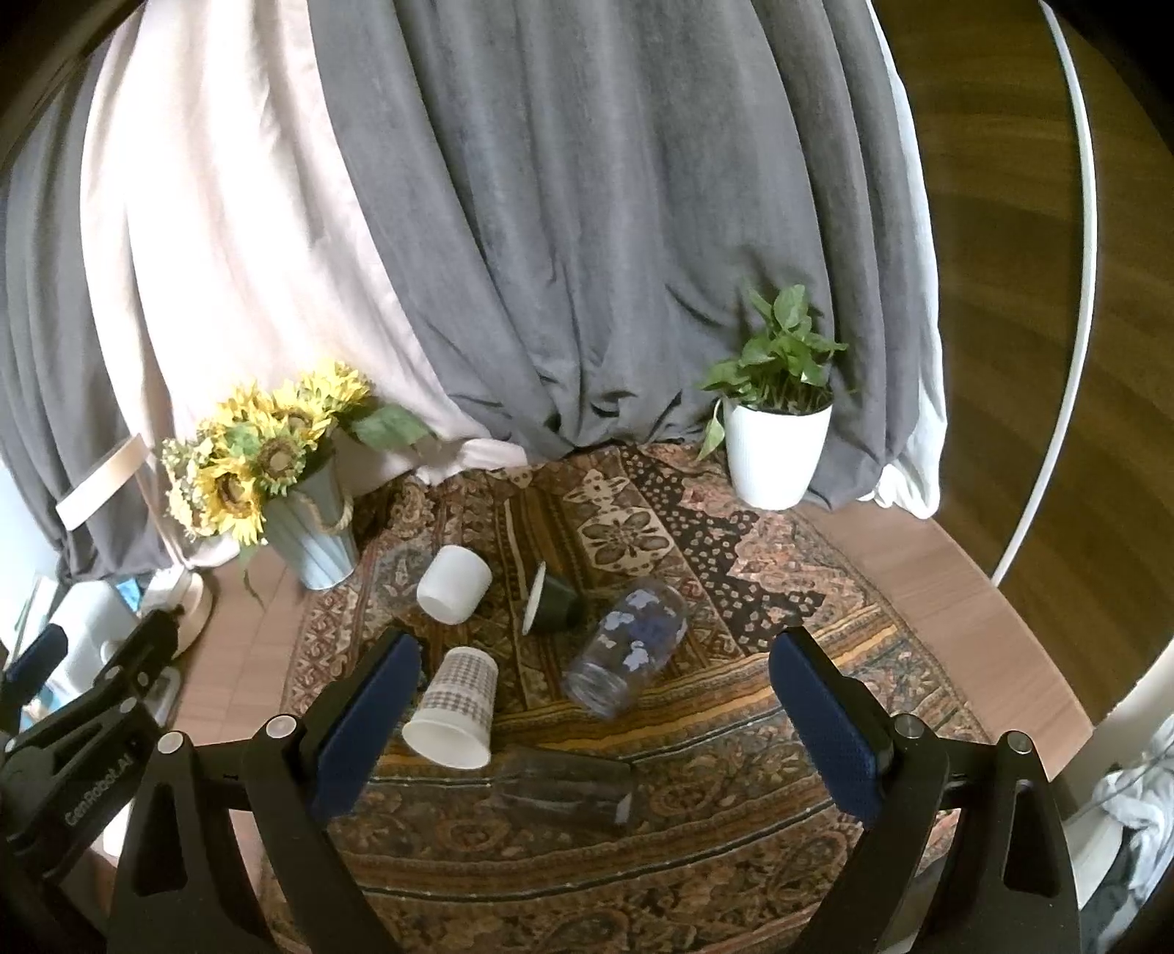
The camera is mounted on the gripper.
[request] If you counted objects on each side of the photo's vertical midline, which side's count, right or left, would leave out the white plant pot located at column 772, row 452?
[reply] left
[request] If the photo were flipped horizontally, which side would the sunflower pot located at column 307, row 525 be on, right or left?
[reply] right
